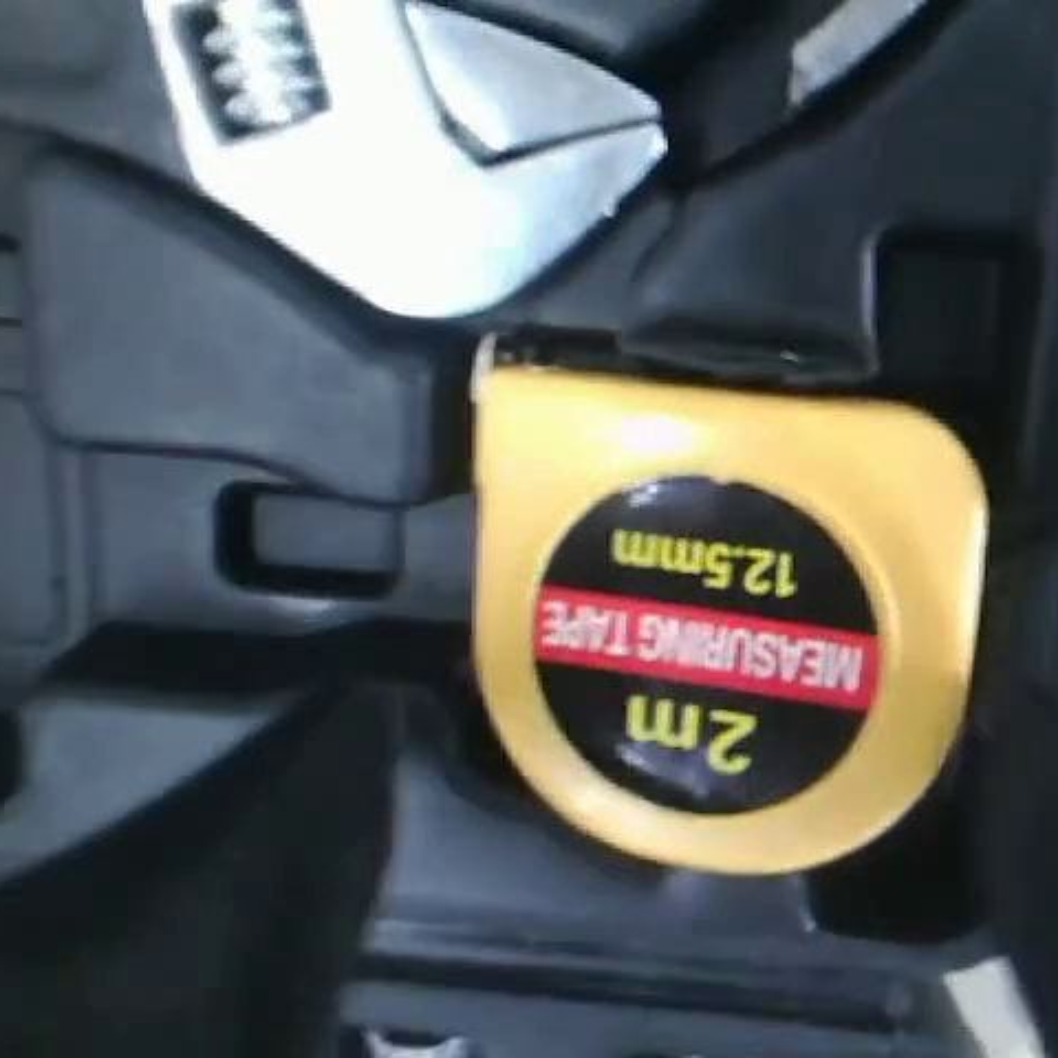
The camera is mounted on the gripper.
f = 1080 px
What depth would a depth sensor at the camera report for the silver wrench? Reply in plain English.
12.3 cm from the camera.
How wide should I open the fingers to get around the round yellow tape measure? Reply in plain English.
Roughly 5.8 cm.
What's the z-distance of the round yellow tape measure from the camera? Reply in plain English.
Approximately 12.7 cm.
